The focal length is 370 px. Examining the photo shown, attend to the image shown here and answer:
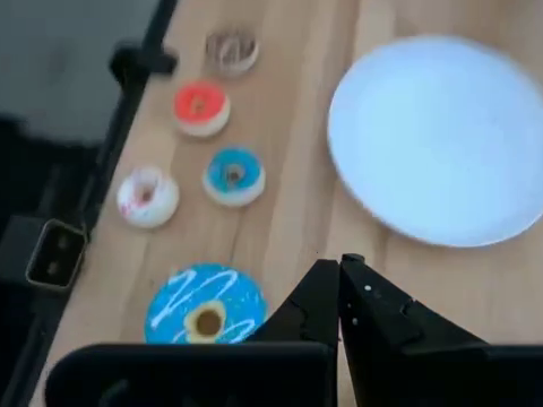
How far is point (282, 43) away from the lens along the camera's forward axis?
0.346 meters

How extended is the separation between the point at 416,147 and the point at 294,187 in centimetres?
10.7

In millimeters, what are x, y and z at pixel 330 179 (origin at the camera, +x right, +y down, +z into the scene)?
(49, -20, 299)

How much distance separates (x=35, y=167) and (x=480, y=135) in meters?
0.372

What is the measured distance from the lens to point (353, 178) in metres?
0.281

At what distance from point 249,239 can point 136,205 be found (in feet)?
0.289

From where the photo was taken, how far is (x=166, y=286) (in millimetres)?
251

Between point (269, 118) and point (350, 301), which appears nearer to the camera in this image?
point (350, 301)

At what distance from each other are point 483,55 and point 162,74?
0.285 meters

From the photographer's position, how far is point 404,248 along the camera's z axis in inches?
10.90

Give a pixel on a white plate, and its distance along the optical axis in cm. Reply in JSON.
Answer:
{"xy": [447, 154], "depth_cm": 29.2}

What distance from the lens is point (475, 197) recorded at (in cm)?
27.8

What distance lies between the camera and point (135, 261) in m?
0.283

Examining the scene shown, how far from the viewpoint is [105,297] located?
275mm

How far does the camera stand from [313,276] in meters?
0.085

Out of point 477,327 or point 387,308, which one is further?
point 477,327

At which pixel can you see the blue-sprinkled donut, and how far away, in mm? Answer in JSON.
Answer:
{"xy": [207, 318], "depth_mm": 242}

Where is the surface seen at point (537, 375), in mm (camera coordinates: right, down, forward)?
(25, 16, 32)

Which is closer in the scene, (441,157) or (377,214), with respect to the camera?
(377,214)
